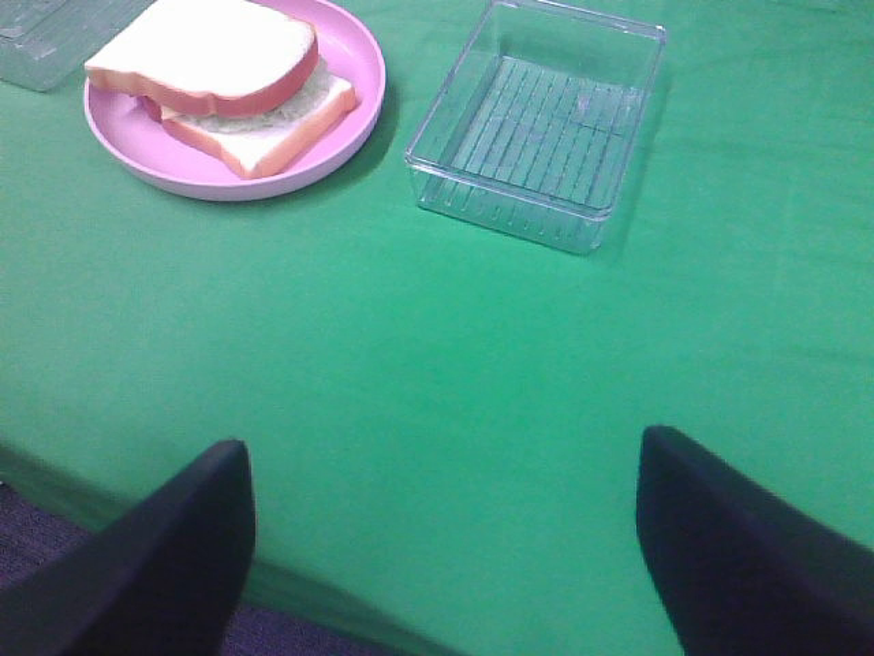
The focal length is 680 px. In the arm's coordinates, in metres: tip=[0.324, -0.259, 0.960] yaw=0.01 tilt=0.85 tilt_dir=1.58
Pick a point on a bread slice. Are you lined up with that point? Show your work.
Bread slice: pixel (226, 58)
Going straight down, the gripper lands at: (422, 596)
Offset right in the picture: about -0.134 m
Offset up in the picture: about 0.333 m
Picture right, in the arm's axes = (cos(yaw), sin(yaw)) = (cos(0.01), sin(0.01)) = (1.000, 0.010)
Picture up, in the arm's axes = (-sin(yaw), cos(yaw)) = (-0.010, 1.000)
Move = offset right * picture right + offset up * picture up = -0.134 * (1.000, 0.010) + 0.333 * (-0.010, 1.000) = (-0.137, 0.332) m
Goal = tip + move = (0.324, -0.259) + (-0.137, 0.332) = (0.187, 0.073) m
Length of the move = sqrt((-0.137)^2 + 0.332^2) = 0.359 m
Lined up (within 0.02 m)? 0.359 >= 0.02, so no
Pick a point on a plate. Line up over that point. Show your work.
Plate: pixel (153, 156)
Going straight down, the gripper lands at: (422, 596)
Offset right in the picture: about -0.183 m
Offset up in the picture: about 0.279 m
Picture right, in the arm's axes = (cos(yaw), sin(yaw)) = (cos(0.01), sin(0.01)) = (1.000, 0.010)
Picture up, in the arm's axes = (-sin(yaw), cos(yaw)) = (-0.010, 1.000)
Move = offset right * picture right + offset up * picture up = -0.183 * (1.000, 0.010) + 0.279 * (-0.010, 1.000) = (-0.186, 0.277) m
Goal = tip + move = (0.324, -0.259) + (-0.186, 0.277) = (0.138, 0.018) m
Length of the move = sqrt((-0.186)^2 + 0.277^2) = 0.334 m
Lined up before the move (within 0.02 m)? 0.334 >= 0.02, so no
